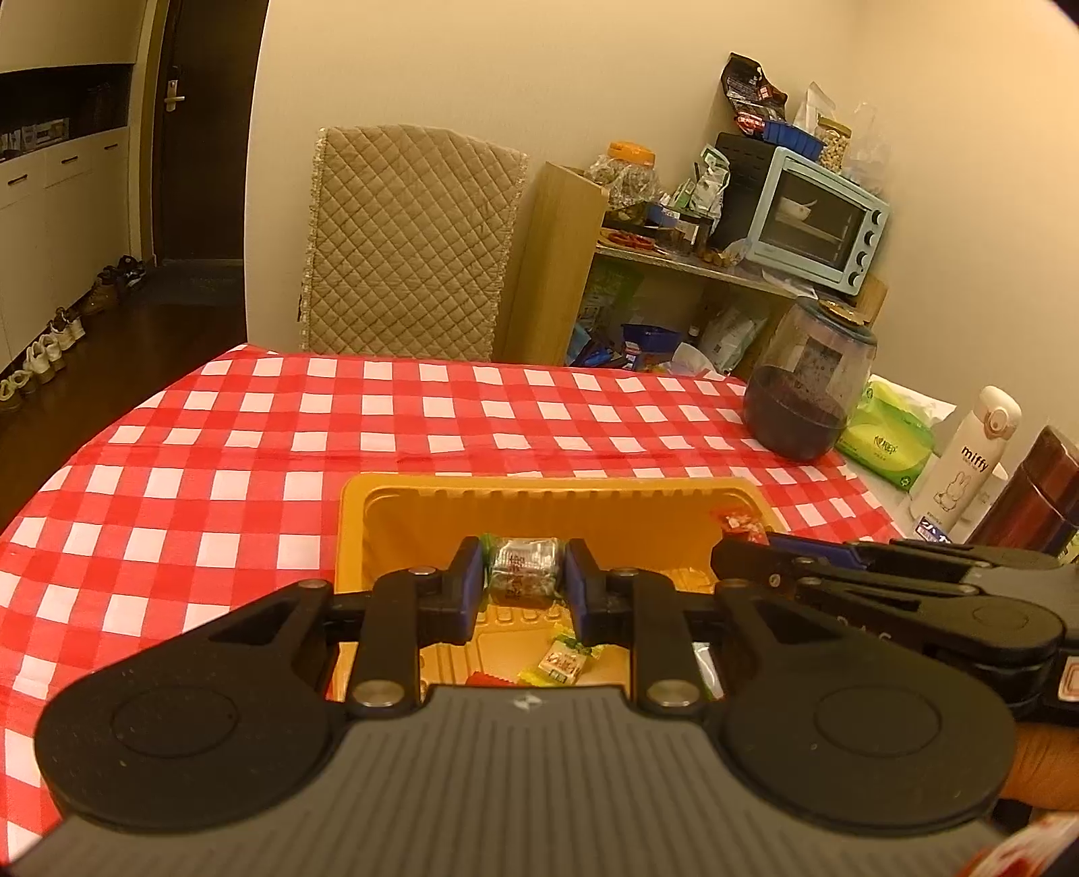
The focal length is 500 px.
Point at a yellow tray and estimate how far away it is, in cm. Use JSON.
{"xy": [351, 513], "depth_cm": 24.0}
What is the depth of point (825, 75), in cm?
103.6
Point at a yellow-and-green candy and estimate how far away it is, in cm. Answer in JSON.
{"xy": [562, 660], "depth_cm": 24.9}
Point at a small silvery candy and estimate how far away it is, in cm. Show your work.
Position in the image: (525, 566)
Edges: (520, 604), (528, 538)
Span in pixels = √((528 - 520)² + (604 - 538)²) = 66 px
Physical span ≈ 2.0 cm
Depth = focal length × physical span / span in pixels = 500 × 2.0 / 66 = 15.2 cm
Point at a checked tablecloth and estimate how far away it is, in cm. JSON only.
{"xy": [237, 445], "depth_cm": 34.0}
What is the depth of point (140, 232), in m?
2.064
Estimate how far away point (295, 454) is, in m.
0.348
